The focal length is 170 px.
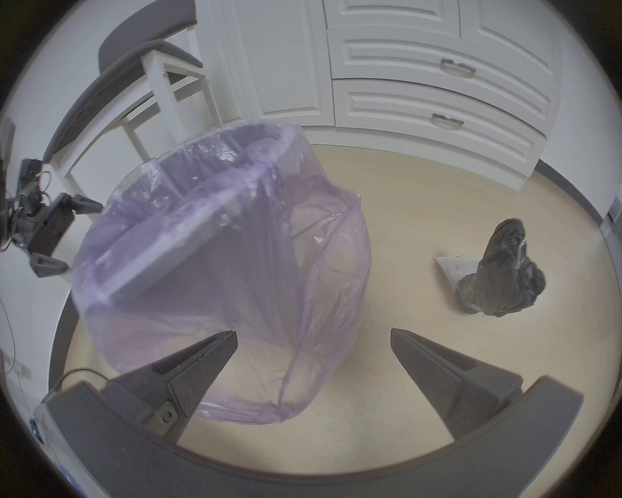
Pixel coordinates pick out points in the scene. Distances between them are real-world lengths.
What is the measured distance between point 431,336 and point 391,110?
64.6 centimetres

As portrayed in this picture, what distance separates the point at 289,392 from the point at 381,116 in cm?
76.9

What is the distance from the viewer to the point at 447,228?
321mm

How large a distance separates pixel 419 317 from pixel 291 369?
0.212 meters

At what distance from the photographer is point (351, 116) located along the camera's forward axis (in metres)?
0.509

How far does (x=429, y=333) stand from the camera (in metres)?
0.211

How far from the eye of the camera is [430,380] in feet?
0.166

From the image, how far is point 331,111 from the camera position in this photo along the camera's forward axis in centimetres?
51.8

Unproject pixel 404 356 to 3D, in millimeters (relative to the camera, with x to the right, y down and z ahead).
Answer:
(51, 58, 75)

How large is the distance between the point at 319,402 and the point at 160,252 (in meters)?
0.257

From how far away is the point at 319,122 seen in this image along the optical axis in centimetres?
57.0

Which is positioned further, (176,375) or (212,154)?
(212,154)

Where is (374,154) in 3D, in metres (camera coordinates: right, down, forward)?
(0.239, -0.354, 0.557)

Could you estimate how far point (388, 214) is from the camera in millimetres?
367

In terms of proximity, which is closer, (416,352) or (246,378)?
(416,352)

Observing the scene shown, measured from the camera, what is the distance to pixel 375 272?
0.947 feet

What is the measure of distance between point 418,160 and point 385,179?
222mm

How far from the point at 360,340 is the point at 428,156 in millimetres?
665

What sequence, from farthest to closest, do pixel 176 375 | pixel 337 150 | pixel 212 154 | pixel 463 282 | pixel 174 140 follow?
pixel 174 140 → pixel 337 150 → pixel 463 282 → pixel 212 154 → pixel 176 375

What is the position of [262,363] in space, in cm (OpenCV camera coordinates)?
(-7.4, 17.4, 22.2)

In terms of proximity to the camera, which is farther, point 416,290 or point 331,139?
point 331,139

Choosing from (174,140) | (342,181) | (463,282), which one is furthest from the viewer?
(174,140)

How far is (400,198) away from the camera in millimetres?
397
